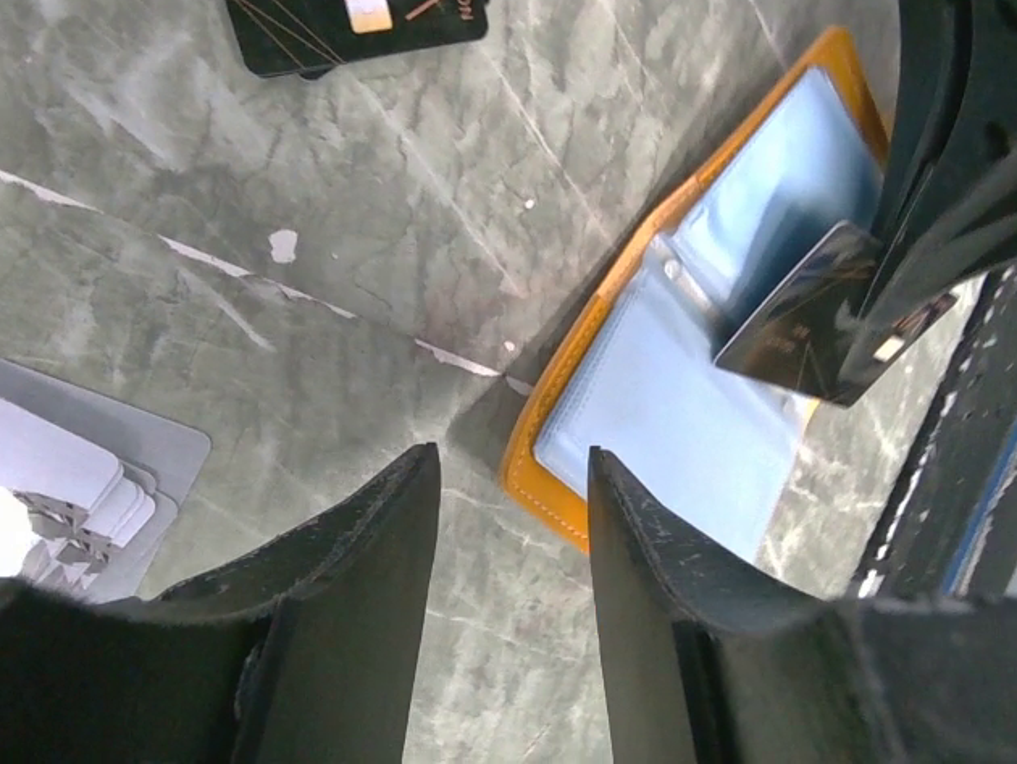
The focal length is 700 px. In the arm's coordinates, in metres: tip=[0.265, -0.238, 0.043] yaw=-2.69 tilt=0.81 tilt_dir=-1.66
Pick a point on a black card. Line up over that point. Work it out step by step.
Black card: at (307, 29)
Where the gripper would land: (452, 421)
Error right in the picture ≈ -0.032 m
Error up in the picture ≈ 0.088 m
Picture right, in the arm's axes = (cos(yaw), sin(yaw)) = (cos(-2.69), sin(-2.69)) = (-0.900, -0.436)
Picture up, in the arm's axes = (-sin(yaw), cos(yaw)) = (0.436, -0.900)
Move = error right * picture right + error up * picture up = -0.032 * (-0.900, -0.436) + 0.088 * (0.436, -0.900) = (0.067, -0.065) m
New position = tip + move = (0.265, -0.238) + (0.067, -0.065) = (0.332, -0.303) m
Distance to move = sqrt(0.067^2 + (-0.065)^2) = 0.093 m
Lined up before moving (within 0.02 m)? 0.093 >= 0.02, so no
